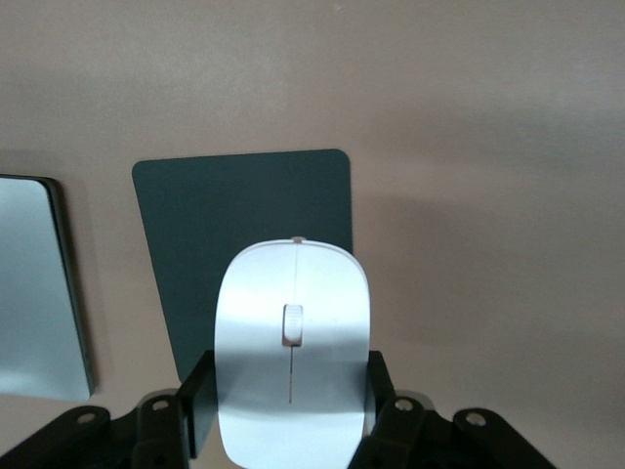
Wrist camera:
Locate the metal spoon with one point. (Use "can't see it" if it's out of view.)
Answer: can't see it
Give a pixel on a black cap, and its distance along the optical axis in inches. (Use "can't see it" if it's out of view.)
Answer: can't see it
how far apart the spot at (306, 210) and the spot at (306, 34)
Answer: about 4.6in
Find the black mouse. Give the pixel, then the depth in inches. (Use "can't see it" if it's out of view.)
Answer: can't see it
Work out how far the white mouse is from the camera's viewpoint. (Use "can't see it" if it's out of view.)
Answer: about 5.3in
